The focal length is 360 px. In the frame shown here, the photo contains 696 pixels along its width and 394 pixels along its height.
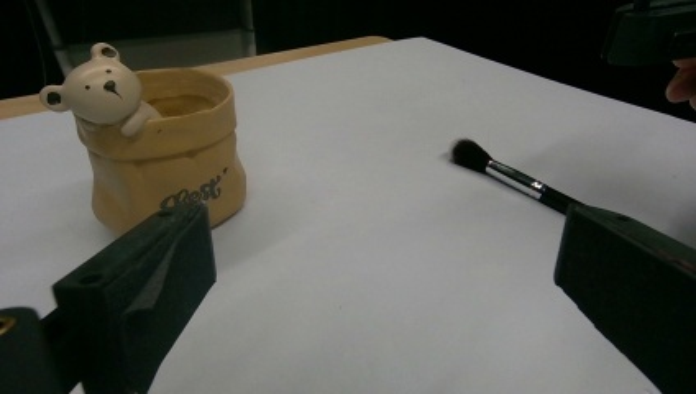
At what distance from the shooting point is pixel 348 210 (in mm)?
243

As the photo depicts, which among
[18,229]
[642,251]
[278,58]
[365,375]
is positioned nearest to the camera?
[642,251]

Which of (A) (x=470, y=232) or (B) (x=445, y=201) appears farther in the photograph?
(B) (x=445, y=201)

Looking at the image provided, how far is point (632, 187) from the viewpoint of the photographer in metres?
0.30

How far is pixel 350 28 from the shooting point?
1.47 m

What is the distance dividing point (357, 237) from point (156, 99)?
14.8cm

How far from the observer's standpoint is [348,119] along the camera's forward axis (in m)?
0.35

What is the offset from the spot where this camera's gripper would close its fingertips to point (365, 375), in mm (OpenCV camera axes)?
(-2, 71, 44)

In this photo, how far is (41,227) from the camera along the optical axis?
20.7 cm

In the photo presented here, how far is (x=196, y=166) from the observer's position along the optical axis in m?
0.18

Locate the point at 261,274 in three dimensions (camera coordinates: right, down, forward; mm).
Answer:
(-47, 42, 194)

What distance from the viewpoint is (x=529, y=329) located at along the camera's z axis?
0.18 m

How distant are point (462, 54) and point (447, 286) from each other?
1.549ft

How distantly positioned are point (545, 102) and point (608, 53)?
278mm

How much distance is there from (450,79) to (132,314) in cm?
47.4

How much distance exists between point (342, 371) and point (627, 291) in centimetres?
12.0

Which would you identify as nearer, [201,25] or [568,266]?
[568,266]

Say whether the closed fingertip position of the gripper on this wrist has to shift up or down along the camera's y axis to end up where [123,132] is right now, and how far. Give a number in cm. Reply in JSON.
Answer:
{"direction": "up", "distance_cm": 3.6}

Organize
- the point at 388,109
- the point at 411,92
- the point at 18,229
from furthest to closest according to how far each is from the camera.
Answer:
1. the point at 411,92
2. the point at 388,109
3. the point at 18,229

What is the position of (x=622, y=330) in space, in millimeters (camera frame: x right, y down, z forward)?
(55, 27, 71)

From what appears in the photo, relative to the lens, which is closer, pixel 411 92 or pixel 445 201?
pixel 445 201

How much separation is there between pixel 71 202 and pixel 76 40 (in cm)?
148.3

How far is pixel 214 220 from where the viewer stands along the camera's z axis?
0.696 feet

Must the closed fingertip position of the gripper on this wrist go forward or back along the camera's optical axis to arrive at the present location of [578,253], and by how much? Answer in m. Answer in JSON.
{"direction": "back", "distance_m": 0.032}

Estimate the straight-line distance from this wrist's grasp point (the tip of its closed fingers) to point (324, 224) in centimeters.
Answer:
12.0

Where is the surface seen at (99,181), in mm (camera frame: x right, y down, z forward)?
(-130, -8, 184)

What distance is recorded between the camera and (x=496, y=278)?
8.20 inches
